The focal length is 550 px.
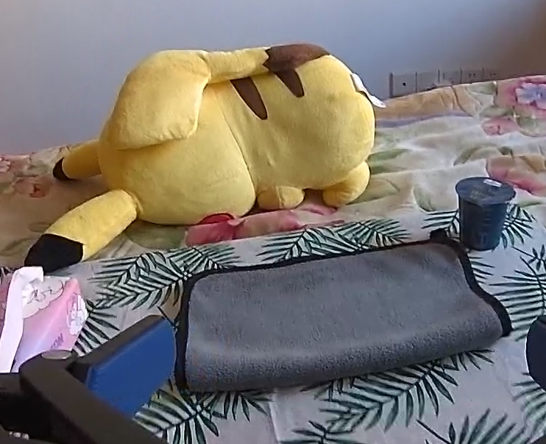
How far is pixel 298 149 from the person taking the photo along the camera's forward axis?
0.723 metres

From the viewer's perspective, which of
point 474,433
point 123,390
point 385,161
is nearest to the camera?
point 123,390

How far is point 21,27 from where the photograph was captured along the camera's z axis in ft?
5.063

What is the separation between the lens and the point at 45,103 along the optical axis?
5.505 feet

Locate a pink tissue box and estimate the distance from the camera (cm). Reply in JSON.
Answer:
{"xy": [30, 320], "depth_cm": 45.8}

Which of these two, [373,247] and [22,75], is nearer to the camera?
[373,247]

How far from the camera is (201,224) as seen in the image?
0.723 meters

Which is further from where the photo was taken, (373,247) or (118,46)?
(118,46)

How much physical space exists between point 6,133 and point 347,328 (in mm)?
1624

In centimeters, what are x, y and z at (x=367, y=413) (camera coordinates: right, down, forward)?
(7.1, 15.1, 40.9)

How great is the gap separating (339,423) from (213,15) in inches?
57.06

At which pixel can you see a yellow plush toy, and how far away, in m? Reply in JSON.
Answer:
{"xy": [240, 146], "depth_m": 0.716}

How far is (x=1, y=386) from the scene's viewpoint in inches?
3.63

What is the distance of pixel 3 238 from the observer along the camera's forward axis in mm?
717

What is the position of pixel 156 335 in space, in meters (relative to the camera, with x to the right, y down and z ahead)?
(-0.029, 0.028, 0.133)

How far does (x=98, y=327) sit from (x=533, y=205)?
572 mm

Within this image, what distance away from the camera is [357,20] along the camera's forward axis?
164.3 centimetres

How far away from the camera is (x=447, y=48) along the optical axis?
1708 mm

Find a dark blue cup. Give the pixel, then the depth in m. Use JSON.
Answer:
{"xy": [483, 210], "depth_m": 0.561}

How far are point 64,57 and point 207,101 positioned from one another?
1139 millimetres
